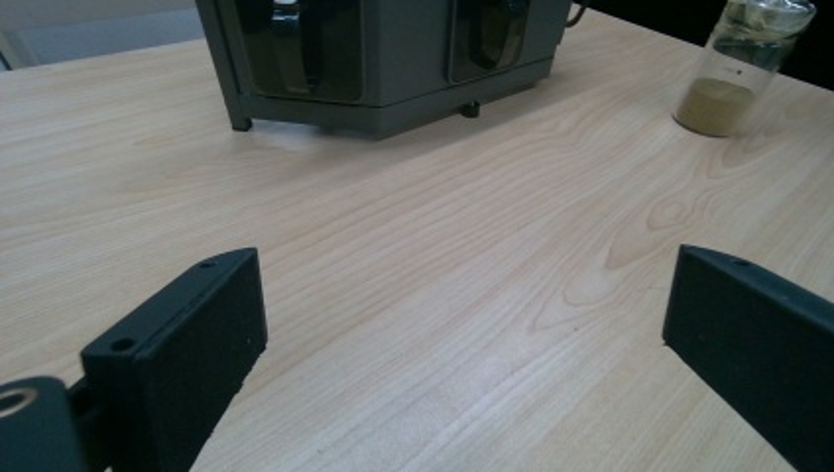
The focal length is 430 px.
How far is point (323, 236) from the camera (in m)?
0.291
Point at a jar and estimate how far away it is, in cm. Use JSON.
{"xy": [742, 63], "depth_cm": 38.9}
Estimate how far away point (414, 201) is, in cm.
32.7
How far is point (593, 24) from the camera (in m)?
0.700
